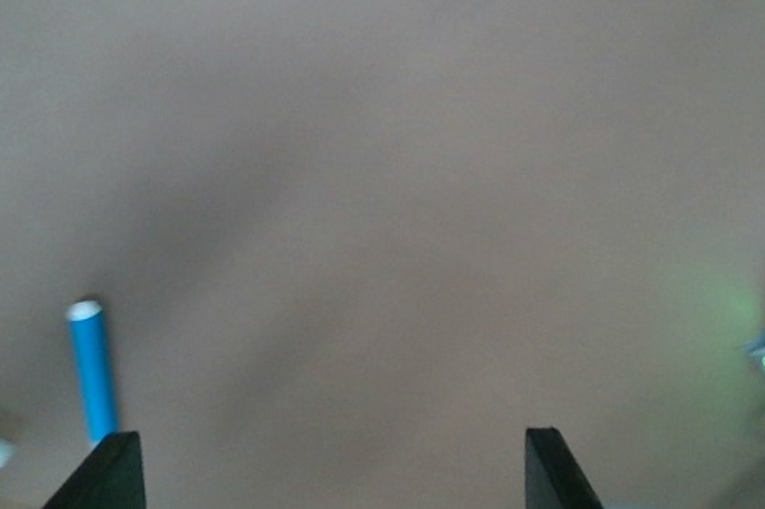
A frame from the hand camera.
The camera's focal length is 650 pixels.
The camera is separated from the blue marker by 376mm.
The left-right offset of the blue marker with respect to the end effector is 158mm to the left.
